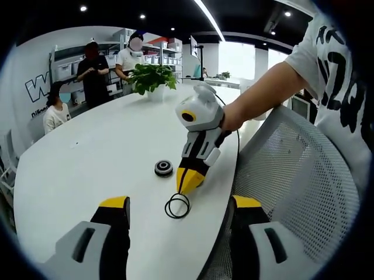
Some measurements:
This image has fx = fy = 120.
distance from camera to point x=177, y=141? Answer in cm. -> 39.9 cm
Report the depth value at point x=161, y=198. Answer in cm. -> 22.7 cm
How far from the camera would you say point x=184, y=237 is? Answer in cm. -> 16.0 cm
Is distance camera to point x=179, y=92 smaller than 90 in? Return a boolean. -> true
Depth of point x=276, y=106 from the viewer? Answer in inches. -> 9.5 in
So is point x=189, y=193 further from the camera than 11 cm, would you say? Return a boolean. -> true
